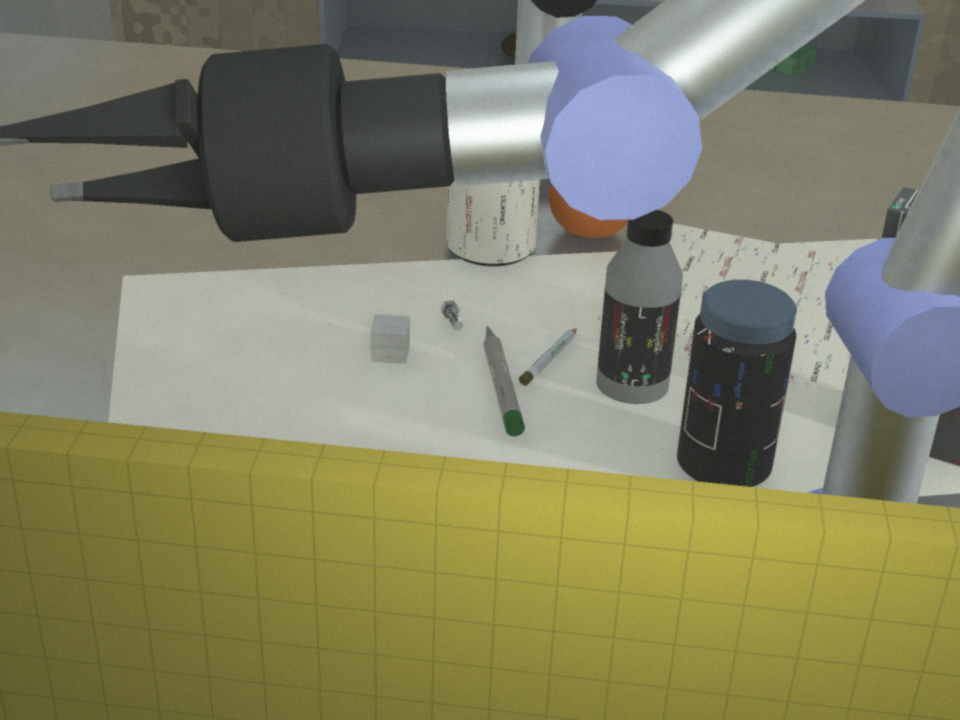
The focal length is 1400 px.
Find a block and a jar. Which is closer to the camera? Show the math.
Block: at (390, 339), depth: about 99.8 cm
Jar: at (737, 383), depth: about 84.5 cm
Compare the depths: 84.5 < 99.8
Answer: jar
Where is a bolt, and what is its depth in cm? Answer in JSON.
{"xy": [452, 314], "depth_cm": 105.1}
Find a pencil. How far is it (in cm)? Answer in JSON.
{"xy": [547, 357], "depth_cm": 100.9}
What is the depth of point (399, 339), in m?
0.998
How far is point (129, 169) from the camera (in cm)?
126.8
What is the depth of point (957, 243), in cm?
68.8
